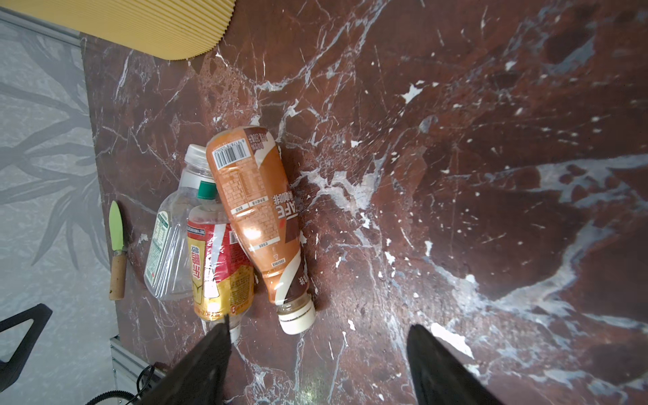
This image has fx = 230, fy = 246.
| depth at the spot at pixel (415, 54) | 15.3 cm |
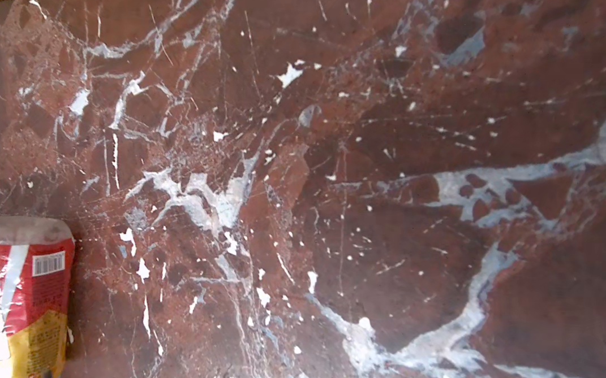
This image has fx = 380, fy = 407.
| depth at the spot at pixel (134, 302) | 22.9 cm |
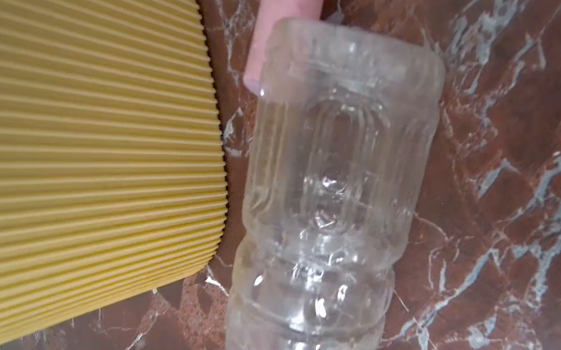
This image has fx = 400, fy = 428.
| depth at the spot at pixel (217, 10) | 23.1 cm |
